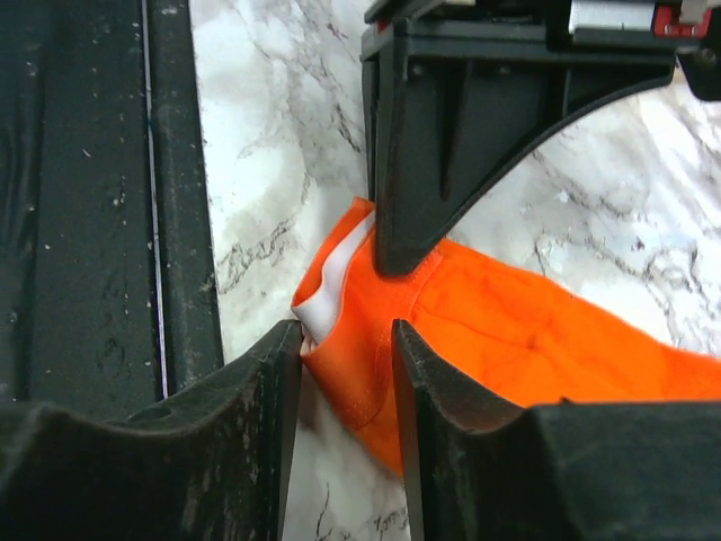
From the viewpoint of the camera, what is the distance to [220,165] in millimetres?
194

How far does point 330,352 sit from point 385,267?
1.56 inches

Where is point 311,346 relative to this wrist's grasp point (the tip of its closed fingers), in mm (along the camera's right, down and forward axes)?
(-13, 7, 11)

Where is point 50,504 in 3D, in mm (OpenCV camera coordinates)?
(-26, 19, 36)

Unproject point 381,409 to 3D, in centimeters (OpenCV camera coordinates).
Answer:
(0.6, 4.8, 15.6)

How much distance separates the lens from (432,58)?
13.2 cm

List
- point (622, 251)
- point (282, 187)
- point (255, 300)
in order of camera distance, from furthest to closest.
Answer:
1. point (622, 251)
2. point (282, 187)
3. point (255, 300)

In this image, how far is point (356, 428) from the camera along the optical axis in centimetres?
15.6

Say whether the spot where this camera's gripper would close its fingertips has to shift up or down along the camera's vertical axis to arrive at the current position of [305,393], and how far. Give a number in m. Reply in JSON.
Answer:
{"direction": "down", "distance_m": 0.024}

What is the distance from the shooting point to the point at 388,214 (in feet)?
0.528

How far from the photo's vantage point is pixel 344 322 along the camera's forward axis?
0.157 meters

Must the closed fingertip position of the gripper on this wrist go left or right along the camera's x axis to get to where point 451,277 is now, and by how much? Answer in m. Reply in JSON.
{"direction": "right", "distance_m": 0.042}

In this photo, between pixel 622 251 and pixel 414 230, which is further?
pixel 622 251

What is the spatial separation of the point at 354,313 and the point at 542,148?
154 millimetres

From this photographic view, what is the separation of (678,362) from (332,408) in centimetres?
14.4

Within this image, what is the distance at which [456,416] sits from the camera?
0.070 metres

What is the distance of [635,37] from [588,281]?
111 millimetres

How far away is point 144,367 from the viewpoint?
0.155 meters

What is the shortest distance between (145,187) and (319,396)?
113 mm

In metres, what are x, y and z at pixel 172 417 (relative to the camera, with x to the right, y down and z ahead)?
(-0.030, 0.023, 0.069)

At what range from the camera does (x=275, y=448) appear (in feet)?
0.336

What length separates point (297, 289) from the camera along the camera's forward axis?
170mm

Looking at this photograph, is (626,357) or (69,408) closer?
(69,408)

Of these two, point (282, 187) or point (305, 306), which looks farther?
point (282, 187)

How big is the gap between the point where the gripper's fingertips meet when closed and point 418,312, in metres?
0.037

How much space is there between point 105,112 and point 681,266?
29.1 centimetres

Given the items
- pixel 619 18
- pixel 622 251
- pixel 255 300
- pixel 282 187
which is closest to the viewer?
pixel 619 18
